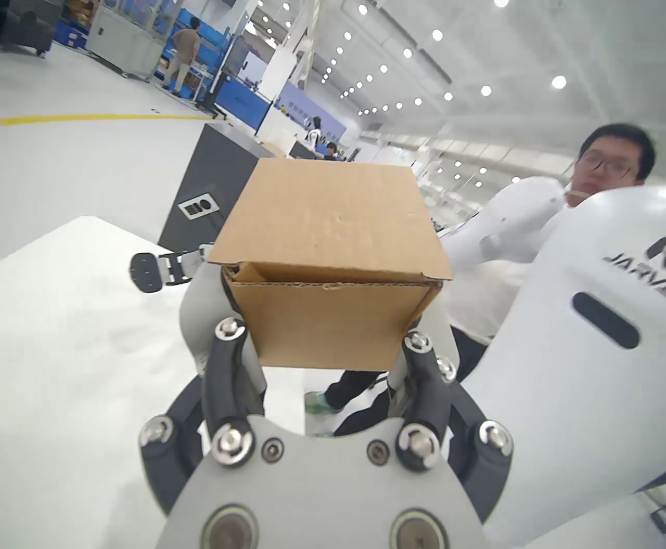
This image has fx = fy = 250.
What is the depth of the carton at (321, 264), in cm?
8.7
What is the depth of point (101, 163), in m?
1.89
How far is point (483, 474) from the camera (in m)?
0.06
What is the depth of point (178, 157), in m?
2.88
